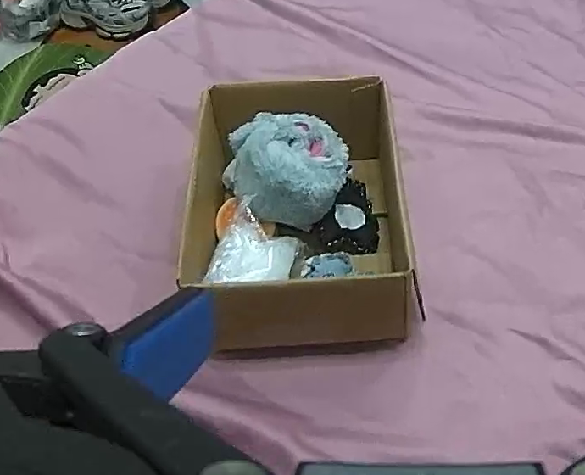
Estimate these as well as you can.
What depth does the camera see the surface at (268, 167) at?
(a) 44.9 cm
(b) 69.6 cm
a
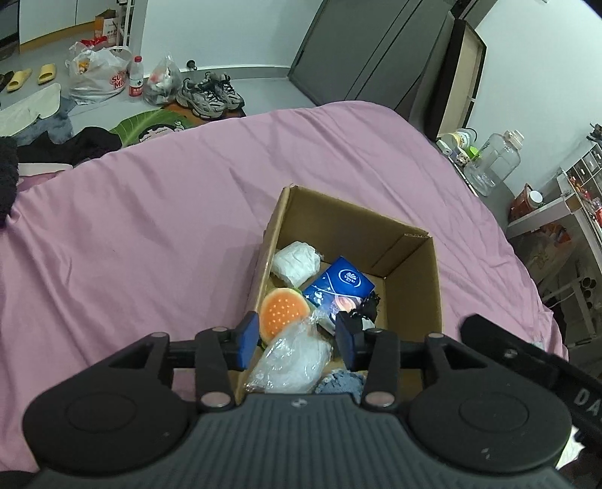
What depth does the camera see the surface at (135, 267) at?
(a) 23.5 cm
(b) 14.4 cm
a
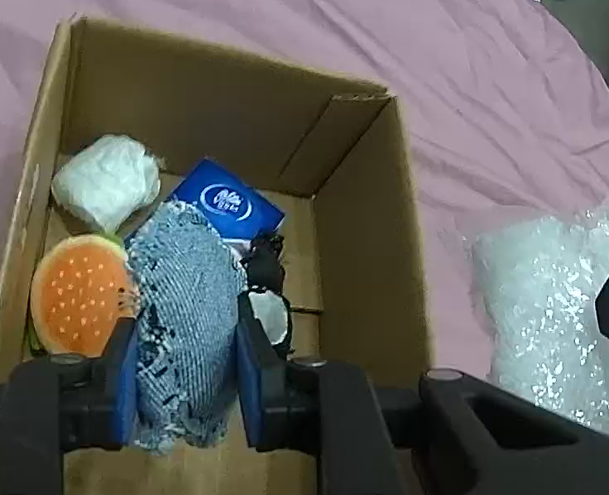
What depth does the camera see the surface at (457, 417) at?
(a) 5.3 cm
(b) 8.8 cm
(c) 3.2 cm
b
